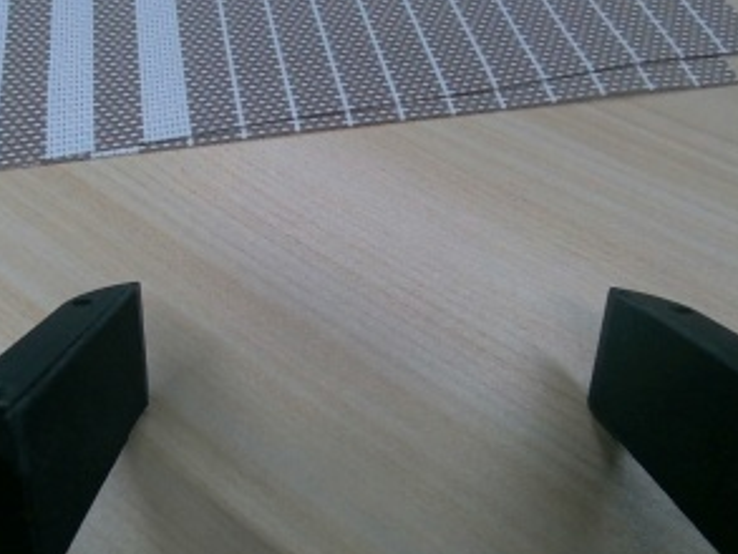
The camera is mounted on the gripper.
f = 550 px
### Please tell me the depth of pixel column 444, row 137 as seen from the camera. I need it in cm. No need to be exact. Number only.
13

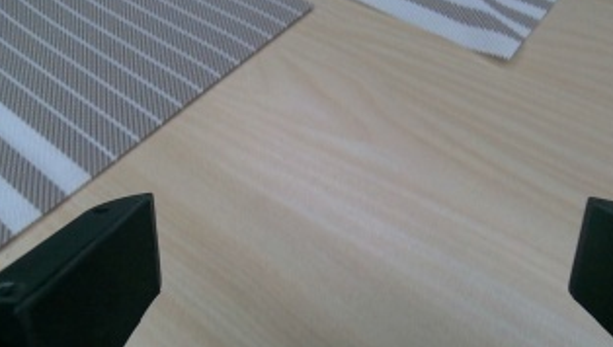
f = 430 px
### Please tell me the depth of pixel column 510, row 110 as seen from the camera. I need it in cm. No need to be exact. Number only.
20

